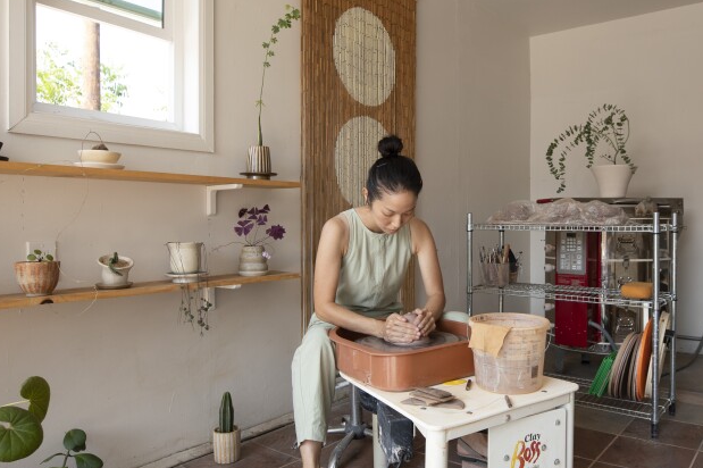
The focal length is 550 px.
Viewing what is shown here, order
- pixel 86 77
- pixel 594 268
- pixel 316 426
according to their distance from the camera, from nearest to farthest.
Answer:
pixel 316 426 → pixel 86 77 → pixel 594 268

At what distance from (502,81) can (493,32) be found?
0.40m

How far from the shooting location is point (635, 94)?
4.32m

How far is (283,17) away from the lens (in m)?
2.83

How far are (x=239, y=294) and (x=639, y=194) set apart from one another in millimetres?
3394

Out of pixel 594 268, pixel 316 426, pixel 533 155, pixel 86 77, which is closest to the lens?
pixel 316 426

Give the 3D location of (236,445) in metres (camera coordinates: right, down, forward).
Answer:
(-0.48, 0.92, 2.46)

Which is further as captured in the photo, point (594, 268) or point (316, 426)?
point (594, 268)

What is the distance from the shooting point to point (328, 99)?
302cm

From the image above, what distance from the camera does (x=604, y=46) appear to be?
448cm

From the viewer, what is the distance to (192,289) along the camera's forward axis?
7.45 ft

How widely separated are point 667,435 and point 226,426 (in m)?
2.07

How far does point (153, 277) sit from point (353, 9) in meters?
1.86

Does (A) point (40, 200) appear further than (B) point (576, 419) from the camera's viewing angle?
No

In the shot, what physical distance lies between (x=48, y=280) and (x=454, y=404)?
52.6 inches

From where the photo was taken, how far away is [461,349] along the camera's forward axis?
165 centimetres

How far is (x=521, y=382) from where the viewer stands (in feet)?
5.03

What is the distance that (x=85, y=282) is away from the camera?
2.17 m

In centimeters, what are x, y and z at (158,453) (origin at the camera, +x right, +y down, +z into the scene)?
(-79, 92, 241)

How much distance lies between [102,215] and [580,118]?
3903mm

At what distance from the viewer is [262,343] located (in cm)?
277

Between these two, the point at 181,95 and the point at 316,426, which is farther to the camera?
the point at 181,95

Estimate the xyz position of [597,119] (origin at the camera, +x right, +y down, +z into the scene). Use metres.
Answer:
(2.12, -0.98, 4.49)
